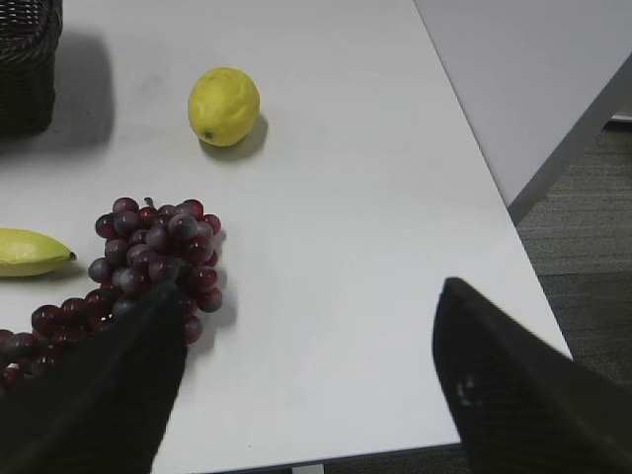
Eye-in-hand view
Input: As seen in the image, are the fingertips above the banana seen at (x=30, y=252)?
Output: no
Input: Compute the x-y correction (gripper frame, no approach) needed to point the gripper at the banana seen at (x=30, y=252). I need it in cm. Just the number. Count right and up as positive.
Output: -18.8, -8.4
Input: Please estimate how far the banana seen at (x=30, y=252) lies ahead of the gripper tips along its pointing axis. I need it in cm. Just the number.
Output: 19.7
